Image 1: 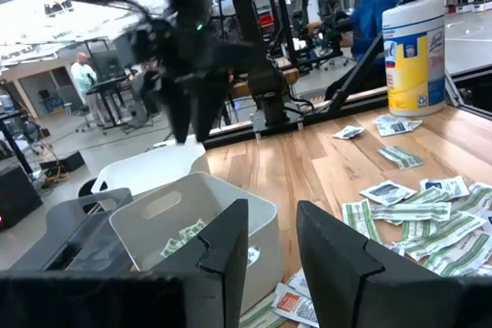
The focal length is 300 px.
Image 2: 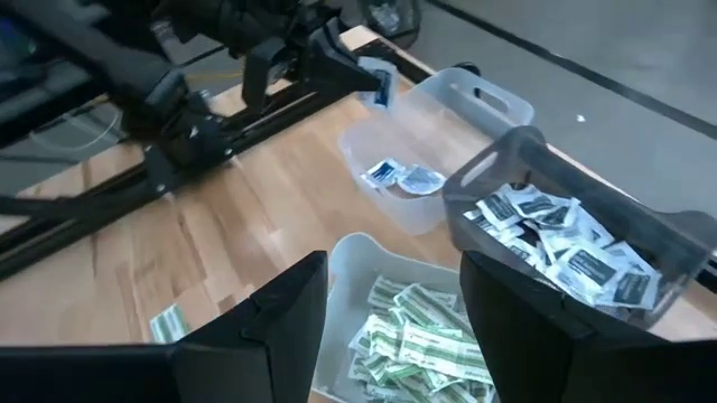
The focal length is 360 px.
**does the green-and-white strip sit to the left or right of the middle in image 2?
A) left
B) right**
A

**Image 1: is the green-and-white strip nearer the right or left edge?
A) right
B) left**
A

